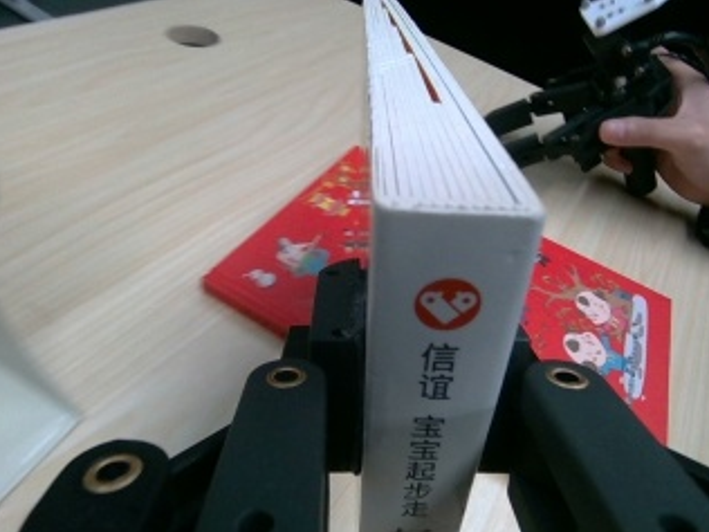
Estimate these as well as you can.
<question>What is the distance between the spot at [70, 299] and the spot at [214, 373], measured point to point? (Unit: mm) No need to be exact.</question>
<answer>83</answer>
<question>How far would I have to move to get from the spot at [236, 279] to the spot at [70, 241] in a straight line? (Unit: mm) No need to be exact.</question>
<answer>95</answer>
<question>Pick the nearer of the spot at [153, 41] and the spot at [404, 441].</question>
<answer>spot at [404, 441]</answer>
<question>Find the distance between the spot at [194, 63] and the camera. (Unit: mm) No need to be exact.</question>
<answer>428</answer>
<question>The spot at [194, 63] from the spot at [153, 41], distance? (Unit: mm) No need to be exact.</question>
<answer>52</answer>
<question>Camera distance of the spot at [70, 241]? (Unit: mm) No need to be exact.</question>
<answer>265</answer>
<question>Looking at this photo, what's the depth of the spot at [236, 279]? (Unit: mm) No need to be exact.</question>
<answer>259</answer>
